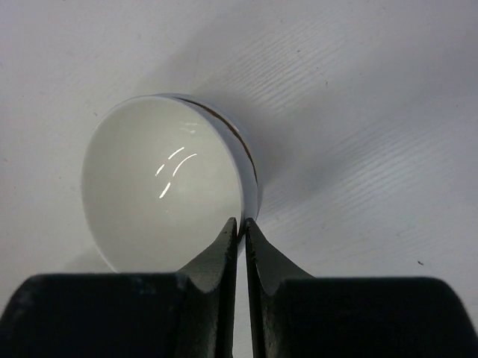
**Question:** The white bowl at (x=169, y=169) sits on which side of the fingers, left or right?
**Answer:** left

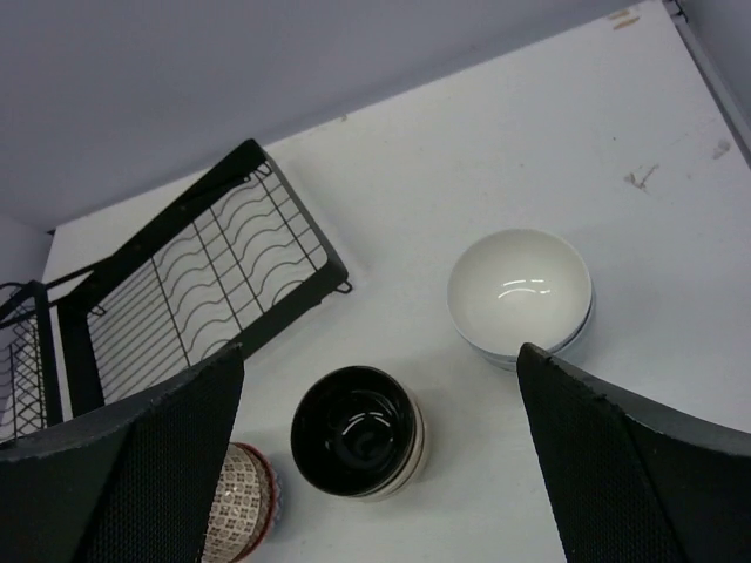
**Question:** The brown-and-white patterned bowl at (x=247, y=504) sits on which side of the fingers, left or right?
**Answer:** left

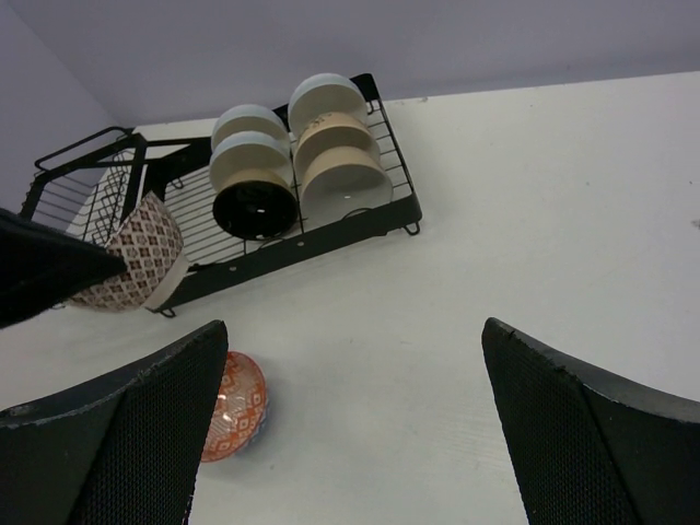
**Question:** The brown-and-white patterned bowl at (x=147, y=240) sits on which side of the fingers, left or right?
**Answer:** left

